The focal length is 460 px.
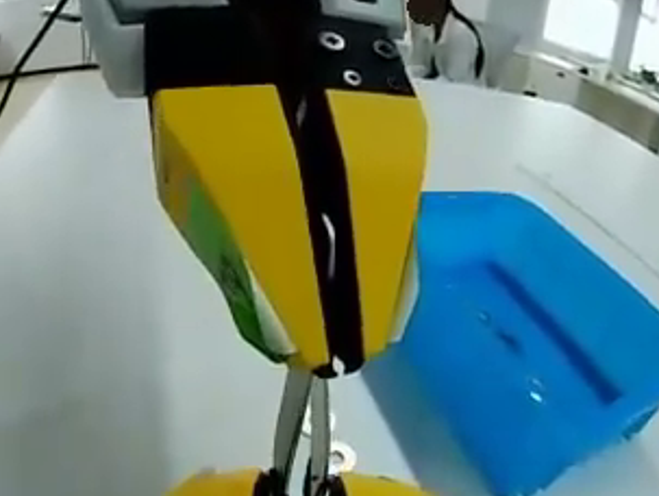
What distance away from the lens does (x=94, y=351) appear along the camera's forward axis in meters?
0.189

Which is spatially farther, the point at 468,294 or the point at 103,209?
the point at 103,209

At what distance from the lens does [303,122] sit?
0.083m

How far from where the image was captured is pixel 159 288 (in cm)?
23.6

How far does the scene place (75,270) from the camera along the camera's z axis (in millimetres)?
236

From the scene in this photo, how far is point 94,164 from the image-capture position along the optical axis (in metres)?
0.360

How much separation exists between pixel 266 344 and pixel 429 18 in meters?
2.362

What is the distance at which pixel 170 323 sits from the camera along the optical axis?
0.215 metres

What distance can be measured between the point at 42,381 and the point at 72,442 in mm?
38

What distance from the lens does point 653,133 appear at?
2.589 meters

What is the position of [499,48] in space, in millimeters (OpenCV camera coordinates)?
(929, -1082, 2213)

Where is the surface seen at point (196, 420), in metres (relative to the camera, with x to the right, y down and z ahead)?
(-0.053, 0.070, 0.170)

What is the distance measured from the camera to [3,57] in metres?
3.366

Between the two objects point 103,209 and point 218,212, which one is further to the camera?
point 103,209

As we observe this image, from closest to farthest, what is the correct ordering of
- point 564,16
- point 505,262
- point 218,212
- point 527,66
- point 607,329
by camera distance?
point 218,212 → point 607,329 → point 505,262 → point 527,66 → point 564,16

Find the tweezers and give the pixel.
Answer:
[301, 436]

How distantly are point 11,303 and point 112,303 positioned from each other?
0.059m

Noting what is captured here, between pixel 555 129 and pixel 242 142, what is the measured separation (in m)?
0.835
